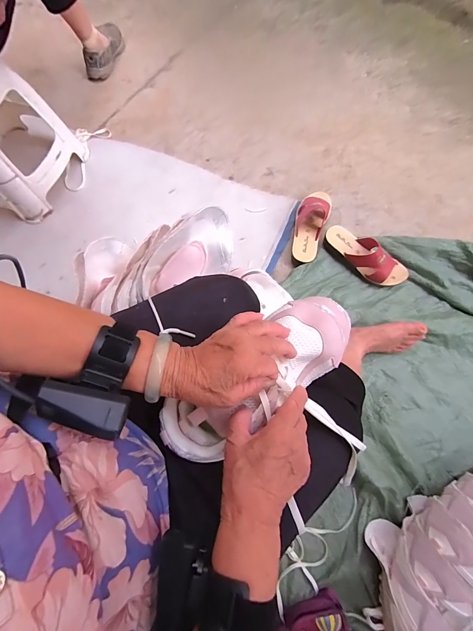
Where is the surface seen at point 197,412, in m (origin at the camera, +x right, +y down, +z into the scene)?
(-0.044, 0.110, 0.349)

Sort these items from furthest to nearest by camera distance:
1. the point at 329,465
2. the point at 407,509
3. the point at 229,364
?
the point at 407,509 → the point at 329,465 → the point at 229,364

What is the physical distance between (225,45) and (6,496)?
1408 millimetres

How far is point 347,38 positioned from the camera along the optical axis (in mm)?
1064

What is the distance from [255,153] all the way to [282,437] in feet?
2.89

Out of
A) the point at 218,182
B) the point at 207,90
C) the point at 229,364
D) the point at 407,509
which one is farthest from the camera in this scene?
the point at 207,90

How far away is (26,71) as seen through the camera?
3.277 ft

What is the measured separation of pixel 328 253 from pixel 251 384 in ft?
2.00

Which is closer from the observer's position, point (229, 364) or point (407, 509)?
point (229, 364)

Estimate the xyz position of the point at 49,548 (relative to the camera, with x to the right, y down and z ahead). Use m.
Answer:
(-0.113, 0.140, 0.186)

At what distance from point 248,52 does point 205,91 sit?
24.4 cm

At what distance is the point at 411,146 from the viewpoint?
92.4 centimetres

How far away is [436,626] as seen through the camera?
508mm

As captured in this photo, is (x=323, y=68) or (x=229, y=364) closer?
(x=229, y=364)

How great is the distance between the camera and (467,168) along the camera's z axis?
0.90 meters

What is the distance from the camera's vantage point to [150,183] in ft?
2.92

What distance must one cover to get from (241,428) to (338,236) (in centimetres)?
65.5

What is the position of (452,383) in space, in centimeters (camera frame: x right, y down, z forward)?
(50.4, 15.8, 71.9)

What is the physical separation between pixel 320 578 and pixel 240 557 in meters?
0.54

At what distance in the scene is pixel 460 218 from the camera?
848 millimetres

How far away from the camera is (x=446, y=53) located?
1.05 meters

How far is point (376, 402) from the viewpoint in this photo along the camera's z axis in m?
0.70

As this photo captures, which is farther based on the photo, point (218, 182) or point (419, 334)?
point (218, 182)
